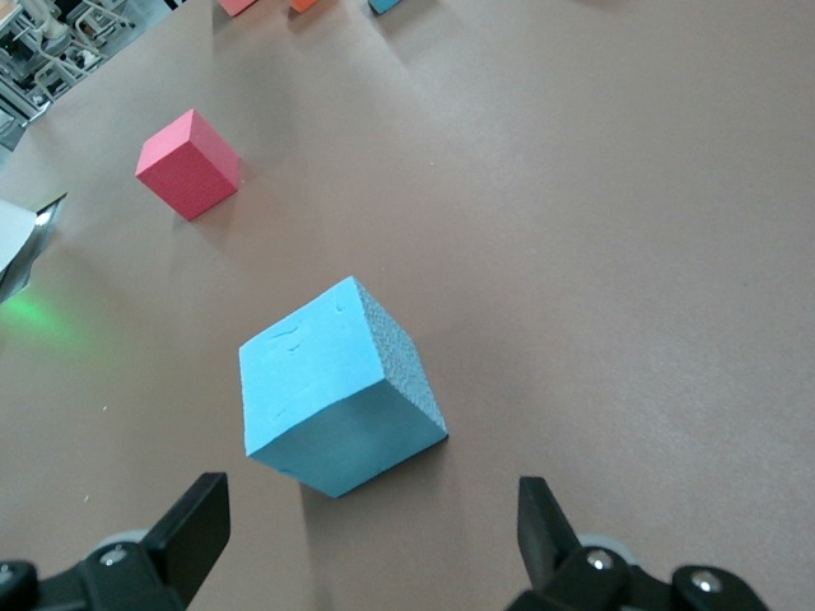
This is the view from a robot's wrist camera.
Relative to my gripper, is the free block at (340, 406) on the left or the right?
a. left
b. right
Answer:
a. left
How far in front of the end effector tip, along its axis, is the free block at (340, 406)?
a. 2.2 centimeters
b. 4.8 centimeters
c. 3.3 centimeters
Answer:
a. 2.2 centimeters
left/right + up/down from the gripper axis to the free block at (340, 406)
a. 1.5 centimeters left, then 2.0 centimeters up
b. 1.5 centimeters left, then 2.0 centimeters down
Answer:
a. 1.5 centimeters left, then 2.0 centimeters up
